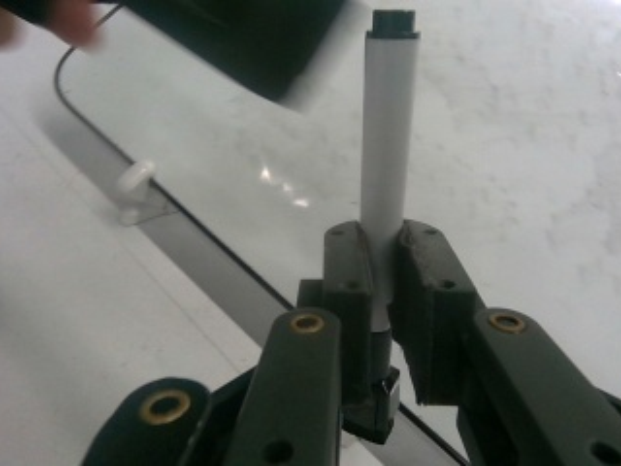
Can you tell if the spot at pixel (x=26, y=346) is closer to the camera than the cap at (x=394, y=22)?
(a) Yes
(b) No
b
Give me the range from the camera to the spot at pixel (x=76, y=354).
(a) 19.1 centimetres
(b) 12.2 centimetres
a
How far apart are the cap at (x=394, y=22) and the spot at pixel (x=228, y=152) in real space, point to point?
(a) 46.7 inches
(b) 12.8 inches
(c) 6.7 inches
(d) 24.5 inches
c
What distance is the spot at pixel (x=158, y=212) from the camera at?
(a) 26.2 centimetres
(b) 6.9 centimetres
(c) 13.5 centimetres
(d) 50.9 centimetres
a
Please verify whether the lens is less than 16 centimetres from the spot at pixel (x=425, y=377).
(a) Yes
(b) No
a
